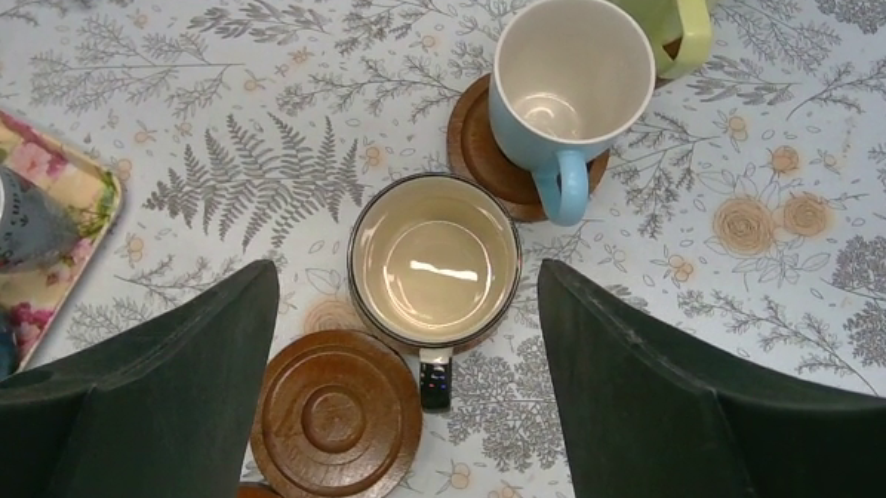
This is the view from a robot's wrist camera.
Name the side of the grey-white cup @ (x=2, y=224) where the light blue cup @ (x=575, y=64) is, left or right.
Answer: Right
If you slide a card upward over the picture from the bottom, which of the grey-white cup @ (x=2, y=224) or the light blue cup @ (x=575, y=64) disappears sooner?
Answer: The grey-white cup
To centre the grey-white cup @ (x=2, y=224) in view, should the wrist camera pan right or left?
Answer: Left
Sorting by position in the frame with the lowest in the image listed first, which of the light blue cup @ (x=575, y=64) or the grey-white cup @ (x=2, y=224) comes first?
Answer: The grey-white cup
